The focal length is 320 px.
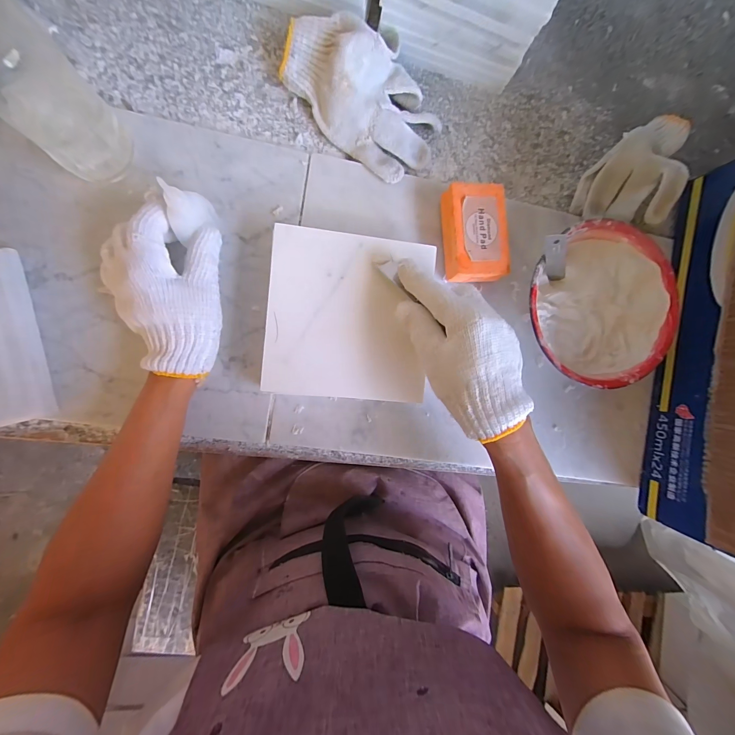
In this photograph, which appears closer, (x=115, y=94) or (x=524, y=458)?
(x=524, y=458)

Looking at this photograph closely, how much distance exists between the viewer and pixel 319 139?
339 millimetres

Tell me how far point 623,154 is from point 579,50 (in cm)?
16.5

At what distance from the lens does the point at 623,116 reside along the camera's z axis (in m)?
0.391

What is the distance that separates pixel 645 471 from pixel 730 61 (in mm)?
537

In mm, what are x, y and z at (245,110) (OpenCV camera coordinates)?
(-126, -266, 328)

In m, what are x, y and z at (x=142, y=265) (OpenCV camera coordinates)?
(-0.171, -0.078, 0.242)

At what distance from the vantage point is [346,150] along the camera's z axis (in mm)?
338

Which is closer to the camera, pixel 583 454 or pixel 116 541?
pixel 116 541

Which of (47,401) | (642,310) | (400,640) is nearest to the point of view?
(400,640)

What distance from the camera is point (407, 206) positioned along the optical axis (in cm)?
34.1

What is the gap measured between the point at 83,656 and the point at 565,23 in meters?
0.764

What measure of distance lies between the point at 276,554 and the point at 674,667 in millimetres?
1453

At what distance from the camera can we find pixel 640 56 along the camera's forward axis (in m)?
0.392

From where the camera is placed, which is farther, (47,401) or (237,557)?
(237,557)

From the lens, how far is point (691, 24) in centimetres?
40.1

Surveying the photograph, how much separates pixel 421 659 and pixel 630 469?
0.335 metres

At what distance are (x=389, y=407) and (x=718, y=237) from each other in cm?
39.9

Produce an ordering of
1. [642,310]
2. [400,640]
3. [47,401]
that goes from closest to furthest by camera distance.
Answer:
1. [400,640]
2. [47,401]
3. [642,310]

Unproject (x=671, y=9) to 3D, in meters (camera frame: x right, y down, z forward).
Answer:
(0.380, -0.448, 0.397)

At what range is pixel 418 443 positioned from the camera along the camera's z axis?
0.355m

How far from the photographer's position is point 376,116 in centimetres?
32.0

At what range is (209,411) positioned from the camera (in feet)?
1.044
